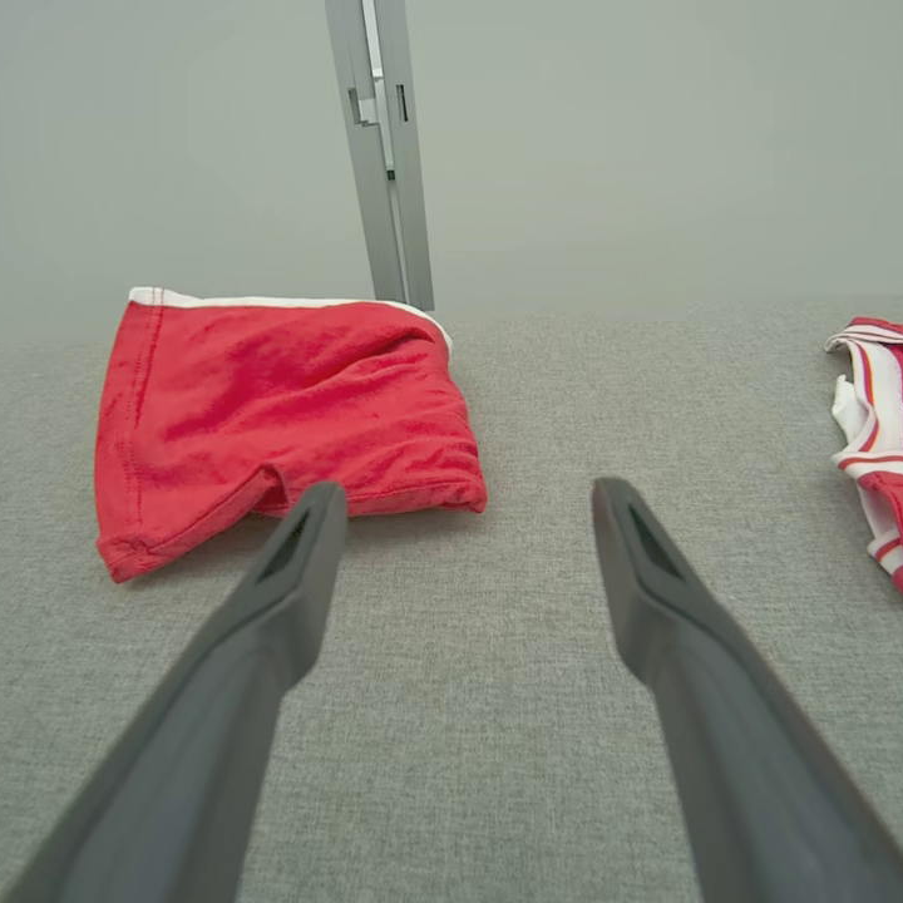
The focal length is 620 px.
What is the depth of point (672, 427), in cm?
30.4
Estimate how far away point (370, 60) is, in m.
0.652
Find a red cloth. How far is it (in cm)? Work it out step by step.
Position in the image: (275, 393)
Edge pixels: (97, 441), (447, 372)
Size in the image = √((447 − 97)² + (441 − 372)²) = 357 px
True size ≈ 16.1 cm
Distance = focal length × true size ÷ size in the image = 620 × 16.1 ÷ 357 = 28.0 cm
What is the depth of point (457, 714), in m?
0.195
